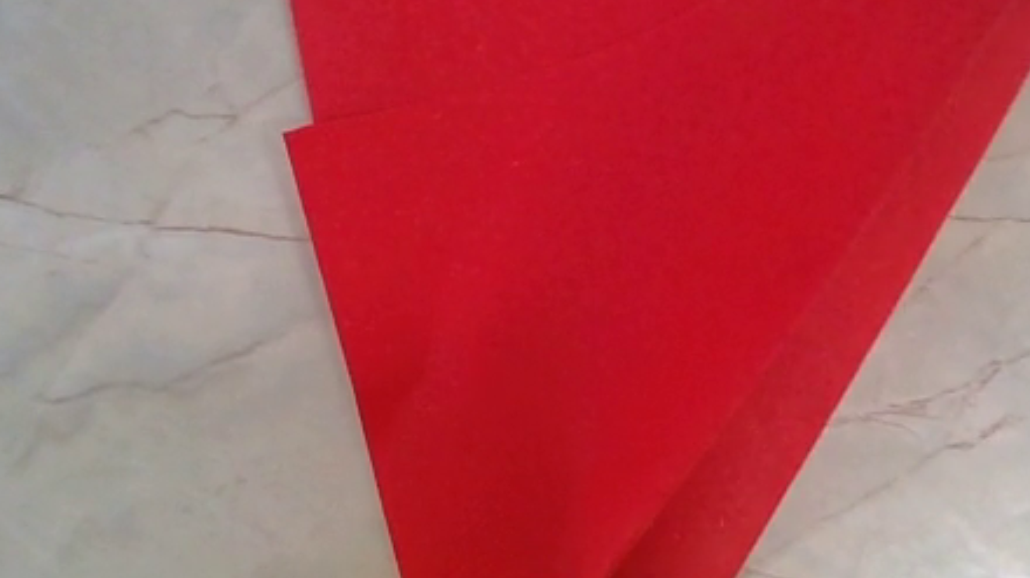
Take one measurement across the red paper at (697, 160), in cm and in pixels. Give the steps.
Actual span ~ 7.8 cm
Opposite edges: (298, 180), (981, 146)
Span in pixels = sqrt((981 - 298)**2 + (180 - 146)**2) = 684 px
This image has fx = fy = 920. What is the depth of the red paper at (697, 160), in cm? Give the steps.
Depth = focal length * actual span / span in pixels = 920 * 7.8 / 684 = 10.5 cm
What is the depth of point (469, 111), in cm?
10.2
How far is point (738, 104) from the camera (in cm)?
10.3
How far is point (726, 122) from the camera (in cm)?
10.2
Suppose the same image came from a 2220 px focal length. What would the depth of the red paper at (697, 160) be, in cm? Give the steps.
Depth = focal length * actual span / span in pixels = 2220 * 7.8 / 684 = 25.3 cm
